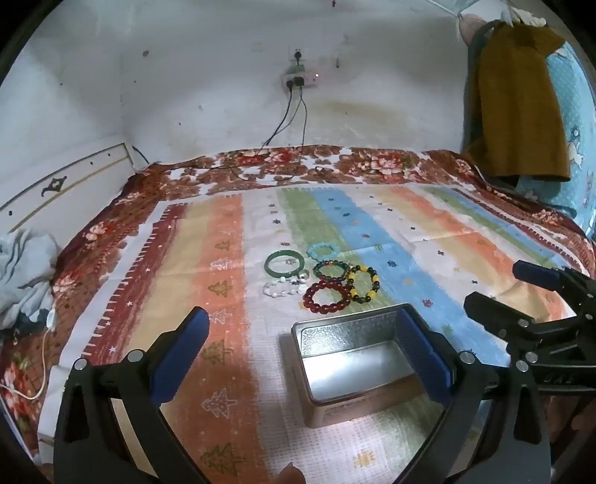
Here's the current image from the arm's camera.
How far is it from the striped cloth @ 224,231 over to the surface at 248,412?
42 centimetres

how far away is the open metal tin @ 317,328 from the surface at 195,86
123 centimetres

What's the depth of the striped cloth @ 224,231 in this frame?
53 centimetres

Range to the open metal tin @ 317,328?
23 centimetres

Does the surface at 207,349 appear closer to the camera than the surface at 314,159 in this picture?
yes

